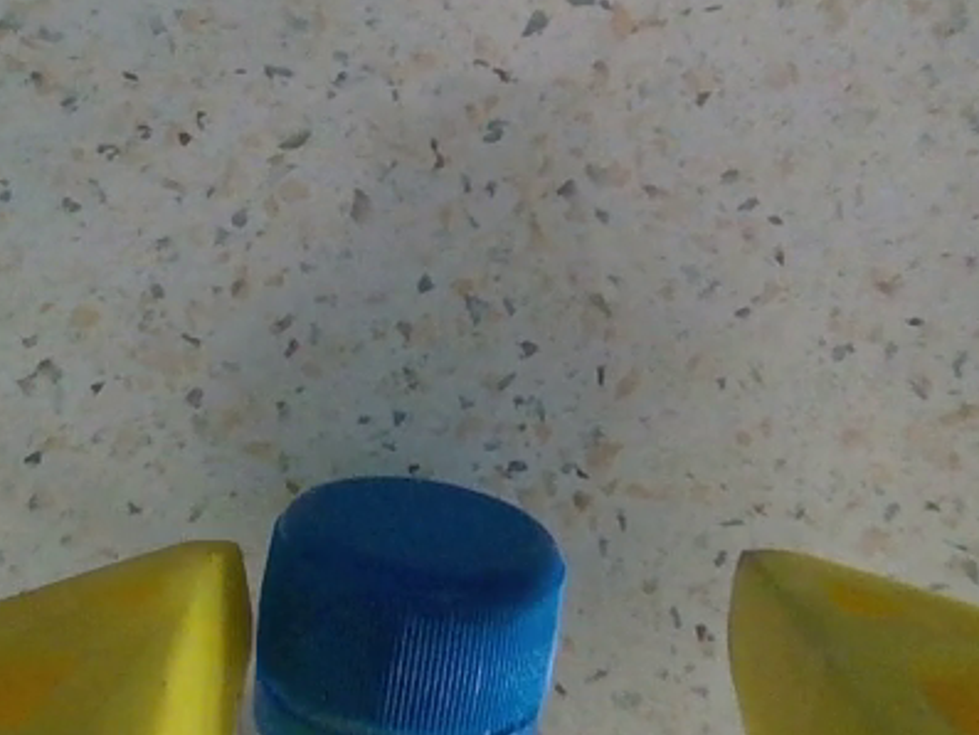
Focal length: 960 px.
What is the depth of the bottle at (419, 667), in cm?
9.8
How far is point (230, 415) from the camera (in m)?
0.13
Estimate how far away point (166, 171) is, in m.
0.12
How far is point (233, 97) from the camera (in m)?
0.12
